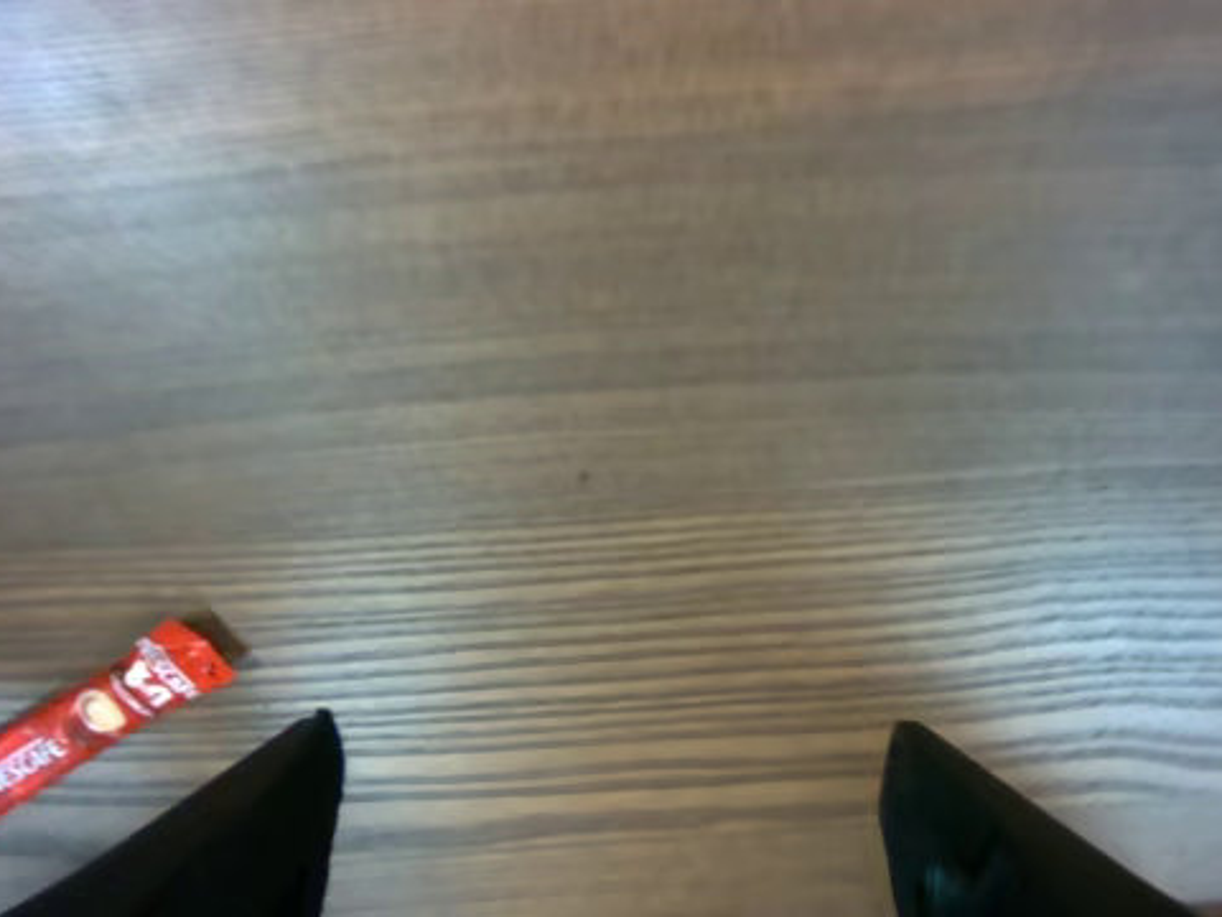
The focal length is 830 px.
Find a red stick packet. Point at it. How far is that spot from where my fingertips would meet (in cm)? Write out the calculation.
Where the fingertips would meet: at (609, 759), depth ≈ 9.5 cm
Red stick packet: at (174, 666), depth ≈ 29.5 cm
Forward = object depth - fingertip depth = 29.5 - 9.5 = 20.0 cm
Right of the fingertips ≈ -15.7 cm
Down from the fingertips ≈ 4.1 cm
Straight-line distance = sqrt(forward^2 + right^2 + down^2) = sqrt(20.0^2 + (-15.7)^2 + 4.1^2) = 25.8 cm
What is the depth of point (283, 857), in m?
0.08
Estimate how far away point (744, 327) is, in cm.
26.8
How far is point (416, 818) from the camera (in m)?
0.33
